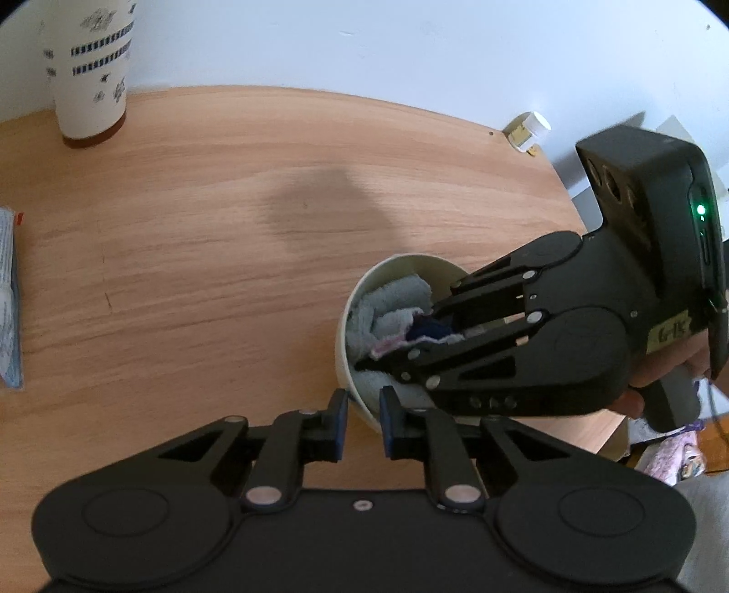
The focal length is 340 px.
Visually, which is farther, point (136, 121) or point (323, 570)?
point (136, 121)

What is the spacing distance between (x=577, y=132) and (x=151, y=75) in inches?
27.05

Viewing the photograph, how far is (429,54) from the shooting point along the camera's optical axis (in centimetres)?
29.8

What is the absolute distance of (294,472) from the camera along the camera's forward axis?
6.7 centimetres

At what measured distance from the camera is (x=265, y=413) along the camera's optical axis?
194 mm

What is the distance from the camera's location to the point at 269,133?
0.883 feet

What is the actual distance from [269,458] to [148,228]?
200mm

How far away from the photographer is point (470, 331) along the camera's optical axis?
195mm

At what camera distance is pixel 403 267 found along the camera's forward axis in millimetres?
202

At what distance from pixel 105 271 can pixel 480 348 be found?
0.226 meters

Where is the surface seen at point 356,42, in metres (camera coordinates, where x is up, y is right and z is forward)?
(0.269, -0.004, 0.266)

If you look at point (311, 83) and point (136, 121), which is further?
point (311, 83)

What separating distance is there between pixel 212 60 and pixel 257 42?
0.046m

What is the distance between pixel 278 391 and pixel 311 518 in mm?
158

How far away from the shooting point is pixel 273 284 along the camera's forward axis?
22.5cm

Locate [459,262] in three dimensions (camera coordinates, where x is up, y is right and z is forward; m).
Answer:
(0.044, 0.093, 0.309)

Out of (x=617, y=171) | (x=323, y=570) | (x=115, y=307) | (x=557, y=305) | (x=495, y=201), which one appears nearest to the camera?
(x=323, y=570)

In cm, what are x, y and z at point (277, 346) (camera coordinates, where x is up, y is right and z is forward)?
(-2.4, -5.3, 21.2)

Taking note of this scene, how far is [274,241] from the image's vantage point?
0.237m

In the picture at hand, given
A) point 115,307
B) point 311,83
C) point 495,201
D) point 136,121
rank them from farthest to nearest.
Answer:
point 495,201, point 311,83, point 136,121, point 115,307

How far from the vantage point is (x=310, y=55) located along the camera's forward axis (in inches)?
10.58

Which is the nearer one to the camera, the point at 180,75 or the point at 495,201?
the point at 180,75

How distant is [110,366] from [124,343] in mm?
17
